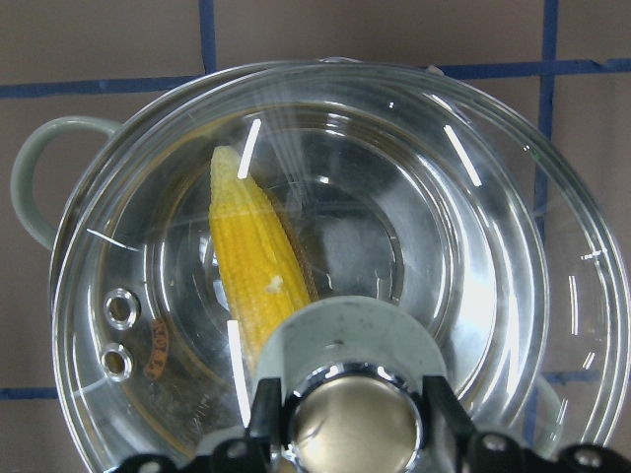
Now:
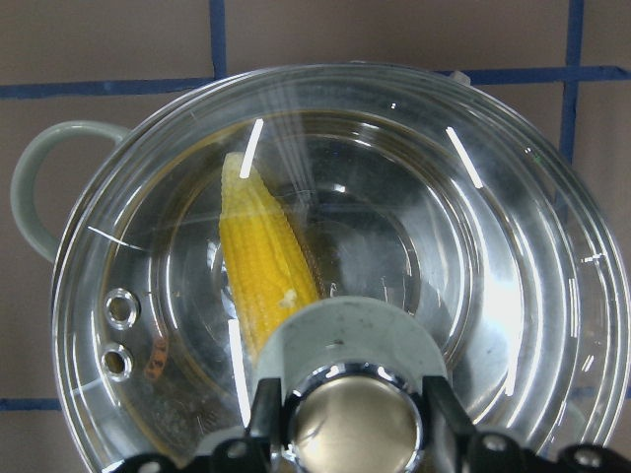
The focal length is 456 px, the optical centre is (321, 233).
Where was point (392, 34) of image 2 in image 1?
[375, 32]
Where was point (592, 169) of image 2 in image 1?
[569, 160]
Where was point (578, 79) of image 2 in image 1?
[554, 73]
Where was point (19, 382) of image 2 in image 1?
[20, 372]
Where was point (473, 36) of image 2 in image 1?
[453, 33]
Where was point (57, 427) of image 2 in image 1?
[58, 414]
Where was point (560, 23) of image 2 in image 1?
[536, 19]
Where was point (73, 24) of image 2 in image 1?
[68, 25]
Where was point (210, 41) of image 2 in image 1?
[200, 40]
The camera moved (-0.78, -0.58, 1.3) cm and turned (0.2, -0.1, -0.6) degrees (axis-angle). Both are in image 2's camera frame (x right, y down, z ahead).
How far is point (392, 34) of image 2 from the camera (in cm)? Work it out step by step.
In image 1: (375, 32)
Lens distortion: small
Corrected for the turn = (375, 32) rotated by (-0.2, 0.1, 0.6) degrees = (378, 34)
Disparity in x = 378 - 392 = -14 px
Pixels from centre = 378 - 321 = 57 px
Depth = (focal length * move right - pixels from centre * move ahead) / disparity = (456 * (-0.78) - 57 * 1.3) / (-14) = (-355.68 - 74.1) / (-14) = -429.78 / (-14) = 30.7 cm
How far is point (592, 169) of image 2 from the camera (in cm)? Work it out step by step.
In image 1: (569, 160)
Lens distortion: small
Corrected for the turn = (569, 160) rotated by (-0.2, 0.1, 0.6) degrees = (571, 164)
Disparity in x = 571 - 592 = -21 px
Pixels from centre = 571 - 321 = 250 px
Depth = (focal length * move right - pixels from centre * move ahead) / disparity = (456 * (-0.78) - 250 * 1.3) / (-21) = (-355.68 - 325) / (-21) = -680.68 / (-21) = 32.4 cm
